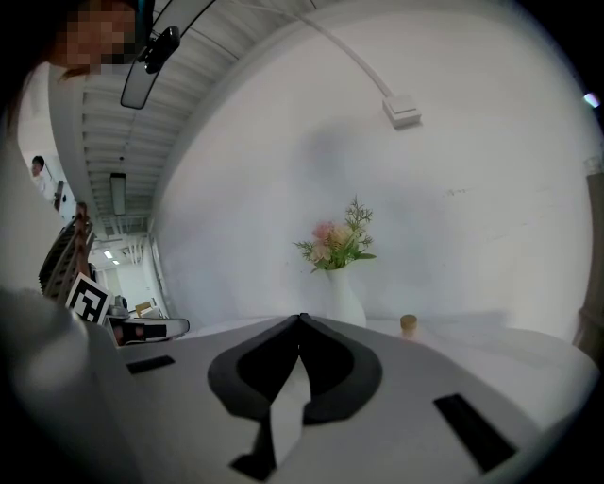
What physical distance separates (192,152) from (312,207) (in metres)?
1.14

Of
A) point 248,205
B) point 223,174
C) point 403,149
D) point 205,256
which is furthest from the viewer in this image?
point 205,256

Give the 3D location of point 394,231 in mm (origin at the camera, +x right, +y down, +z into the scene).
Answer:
(256, -38, 347)

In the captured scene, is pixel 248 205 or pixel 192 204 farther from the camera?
pixel 192 204

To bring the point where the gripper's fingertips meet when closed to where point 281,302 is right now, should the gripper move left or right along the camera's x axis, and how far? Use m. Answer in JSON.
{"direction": "left", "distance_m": 0.074}

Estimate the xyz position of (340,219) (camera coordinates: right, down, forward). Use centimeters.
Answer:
(11.8, -7.7, 41.7)

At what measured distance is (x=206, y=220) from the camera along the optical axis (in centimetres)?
78.1

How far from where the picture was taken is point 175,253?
1216mm

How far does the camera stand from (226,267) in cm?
72.3

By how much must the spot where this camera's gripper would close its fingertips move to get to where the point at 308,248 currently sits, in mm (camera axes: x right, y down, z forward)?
(23, -46, 212)

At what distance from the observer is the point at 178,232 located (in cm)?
107.9

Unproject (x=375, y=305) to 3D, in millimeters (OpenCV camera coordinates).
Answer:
(226, 185, 388)

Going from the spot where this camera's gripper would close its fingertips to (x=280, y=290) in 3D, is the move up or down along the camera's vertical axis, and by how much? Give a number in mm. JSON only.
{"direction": "down", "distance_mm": 131}

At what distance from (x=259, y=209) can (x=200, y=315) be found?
1.20 meters

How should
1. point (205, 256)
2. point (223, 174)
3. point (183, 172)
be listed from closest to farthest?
point (223, 174) → point (205, 256) → point (183, 172)

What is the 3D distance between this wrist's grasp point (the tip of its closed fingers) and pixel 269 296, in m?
0.53

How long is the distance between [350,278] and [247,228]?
465mm

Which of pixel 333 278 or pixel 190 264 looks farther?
pixel 190 264

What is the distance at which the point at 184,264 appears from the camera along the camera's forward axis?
3.533 feet

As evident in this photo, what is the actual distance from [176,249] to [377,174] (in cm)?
171.2

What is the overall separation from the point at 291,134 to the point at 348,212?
0.42 m

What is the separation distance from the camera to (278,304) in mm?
573

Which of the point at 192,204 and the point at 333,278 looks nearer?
the point at 333,278

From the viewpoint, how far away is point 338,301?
1.053 ft

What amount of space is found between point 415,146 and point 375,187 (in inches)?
6.76

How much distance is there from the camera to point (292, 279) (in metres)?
0.53

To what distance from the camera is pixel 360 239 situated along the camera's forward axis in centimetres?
26.3
